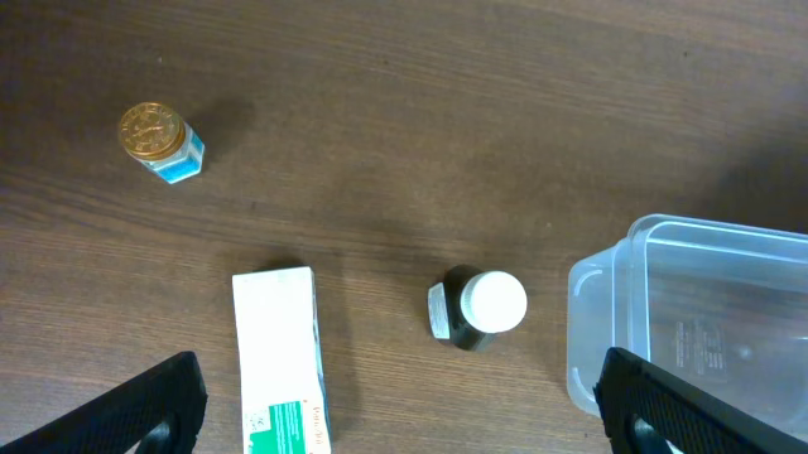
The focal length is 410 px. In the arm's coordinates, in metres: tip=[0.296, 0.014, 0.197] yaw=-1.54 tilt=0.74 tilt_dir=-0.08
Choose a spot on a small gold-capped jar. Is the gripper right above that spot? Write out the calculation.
Small gold-capped jar: at (158, 138)
Spot straight below the gripper: (373, 354)
Error right in the image ≈ -0.146 m
Error up in the image ≈ 0.135 m
Image right, in the arm's axes = (cos(yaw), sin(yaw)) = (cos(-1.54), sin(-1.54)) = (0.031, -1.000)
Image up, in the arm's axes = (-sin(yaw), cos(yaw)) = (1.000, 0.031)
Move = error right × image right + error up × image up = -0.146 × (0.031, -1.000) + 0.135 × (1.000, 0.031) = (0.130, 0.150) m
Target = tip + move = (0.296, 0.014) + (0.130, 0.150) = (0.426, 0.164) m
Length of the move = √(0.130² + 0.150²) = 0.198 m
Lined up (within 0.02 m)? 0.198 ≥ 0.02, so no
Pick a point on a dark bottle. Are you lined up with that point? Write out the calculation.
Dark bottle: at (477, 300)
Spot straight below the gripper: (373, 354)
Error right in the image ≈ 0.047 m
Error up in the image ≈ 0.028 m
Image right, in the arm's axes = (cos(yaw), sin(yaw)) = (cos(-1.54), sin(-1.54)) = (0.031, -1.000)
Image up, in the arm's axes = (-sin(yaw), cos(yaw)) = (1.000, 0.031)
Move = error right × image right + error up × image up = 0.047 × (0.031, -1.000) + 0.028 × (1.000, 0.031) = (0.029, -0.046) m
Target = tip + move = (0.296, 0.014) + (0.029, -0.046) = (0.325, -0.032) m
Length of the move = √(0.029² + (-0.046)²) = 0.054 m
Lined up (within 0.02 m)? 0.054 ≥ 0.02, so no
